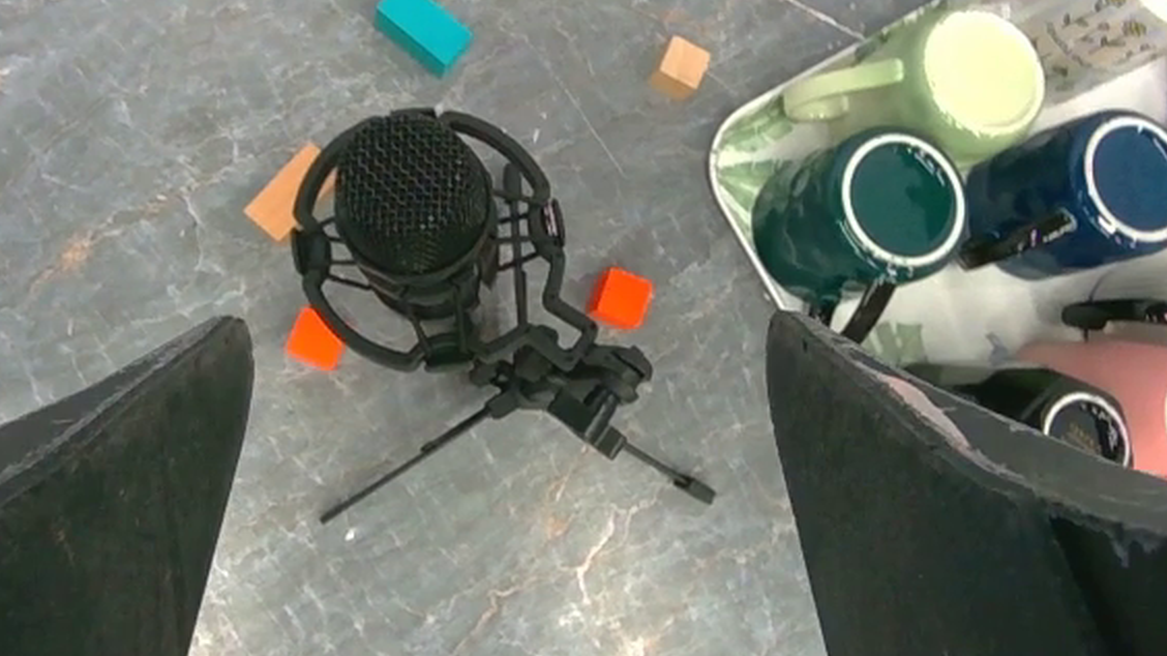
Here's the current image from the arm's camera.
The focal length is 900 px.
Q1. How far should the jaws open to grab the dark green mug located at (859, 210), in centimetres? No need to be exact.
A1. Probably around 11 centimetres.

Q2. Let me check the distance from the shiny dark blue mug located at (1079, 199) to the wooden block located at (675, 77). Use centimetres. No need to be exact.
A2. Around 23 centimetres, point to point.

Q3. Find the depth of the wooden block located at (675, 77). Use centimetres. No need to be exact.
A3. Estimated at 52 centimetres.

